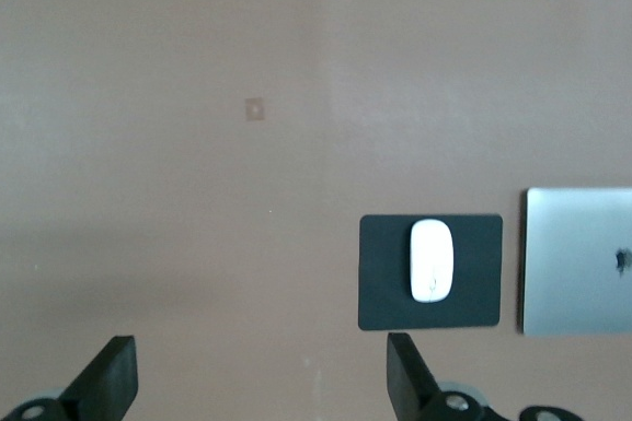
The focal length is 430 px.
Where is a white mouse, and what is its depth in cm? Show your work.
Pixel: (432, 264)
Edges: (431, 219), (431, 301)
Apparent size = 301 - 219 = 82 px
Real size ~ 11.2 cm
Distance from the camera = focal length * real size / apparent size = 430 * 11.2 / 82 = 58.7 cm
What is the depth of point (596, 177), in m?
0.61
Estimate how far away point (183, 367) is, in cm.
56.6
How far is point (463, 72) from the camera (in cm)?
58.4
